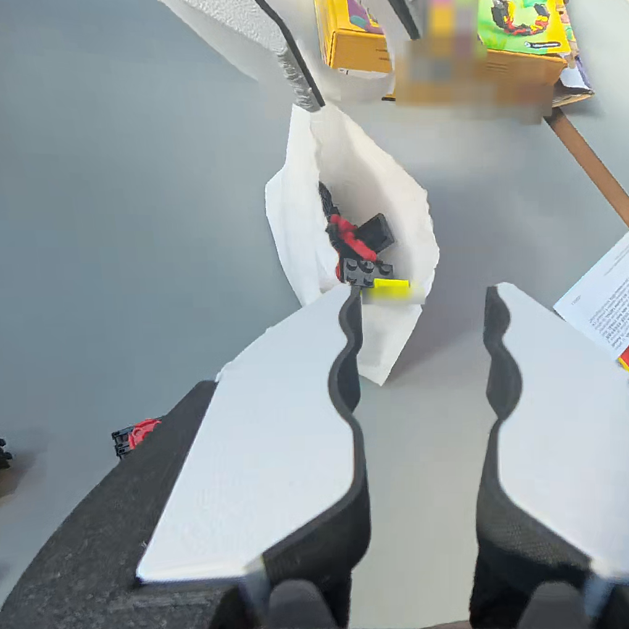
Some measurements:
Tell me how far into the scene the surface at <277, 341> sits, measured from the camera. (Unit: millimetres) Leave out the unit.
107
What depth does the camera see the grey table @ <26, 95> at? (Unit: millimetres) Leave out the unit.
316
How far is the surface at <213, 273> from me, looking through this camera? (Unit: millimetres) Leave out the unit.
281
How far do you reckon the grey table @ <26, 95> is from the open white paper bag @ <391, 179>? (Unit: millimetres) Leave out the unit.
218
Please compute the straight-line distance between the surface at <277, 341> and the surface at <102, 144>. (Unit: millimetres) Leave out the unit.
245
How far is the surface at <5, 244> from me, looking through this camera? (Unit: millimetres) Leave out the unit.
281
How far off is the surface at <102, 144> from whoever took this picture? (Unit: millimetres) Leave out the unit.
307
